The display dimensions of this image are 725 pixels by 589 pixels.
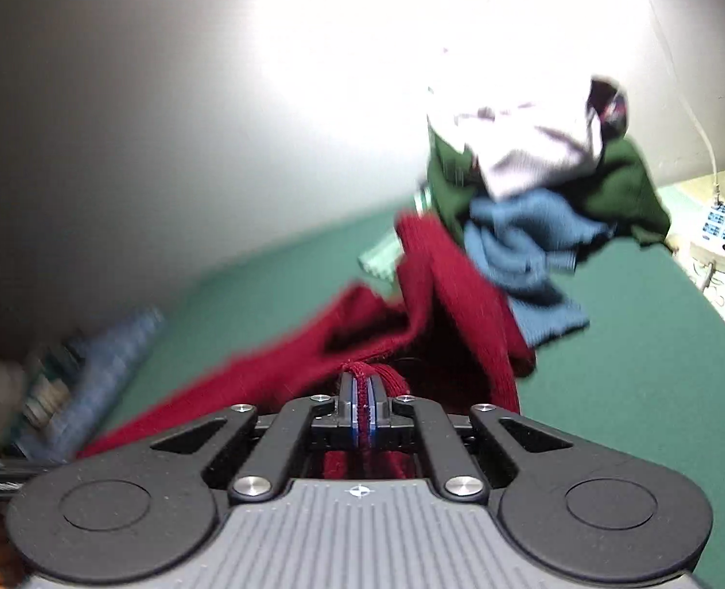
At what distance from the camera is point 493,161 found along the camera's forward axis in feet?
1.107

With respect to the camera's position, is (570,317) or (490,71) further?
(490,71)

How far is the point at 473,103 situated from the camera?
35.8 centimetres

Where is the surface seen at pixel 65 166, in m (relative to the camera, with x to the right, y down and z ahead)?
(-0.697, -0.301, 0.600)

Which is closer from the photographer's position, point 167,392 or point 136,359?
point 167,392

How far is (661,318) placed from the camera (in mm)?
212

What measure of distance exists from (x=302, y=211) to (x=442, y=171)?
33.3 centimetres

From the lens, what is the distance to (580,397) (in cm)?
20.5

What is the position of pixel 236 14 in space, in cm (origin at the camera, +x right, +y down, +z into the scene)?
(-21.0, -47.1, 44.9)

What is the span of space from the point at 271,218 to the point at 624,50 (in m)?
0.764

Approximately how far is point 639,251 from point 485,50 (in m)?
0.315

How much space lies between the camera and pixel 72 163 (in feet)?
1.961

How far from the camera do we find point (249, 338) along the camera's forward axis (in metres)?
0.433

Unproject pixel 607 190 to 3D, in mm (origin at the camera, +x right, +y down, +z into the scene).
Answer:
(254, -107, 303)

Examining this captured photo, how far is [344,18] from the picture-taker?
0.458 m

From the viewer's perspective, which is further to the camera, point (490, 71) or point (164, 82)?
point (164, 82)

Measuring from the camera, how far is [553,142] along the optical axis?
1.006 ft

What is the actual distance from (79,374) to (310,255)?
61.3 cm

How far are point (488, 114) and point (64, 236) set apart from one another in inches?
38.98

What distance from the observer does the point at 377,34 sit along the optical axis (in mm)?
473

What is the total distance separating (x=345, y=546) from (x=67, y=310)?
48.04 inches

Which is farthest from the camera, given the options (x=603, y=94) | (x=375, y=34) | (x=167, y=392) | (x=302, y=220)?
(x=302, y=220)

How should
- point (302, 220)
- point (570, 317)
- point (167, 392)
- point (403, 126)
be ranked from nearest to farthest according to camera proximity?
point (570, 317) → point (167, 392) → point (403, 126) → point (302, 220)
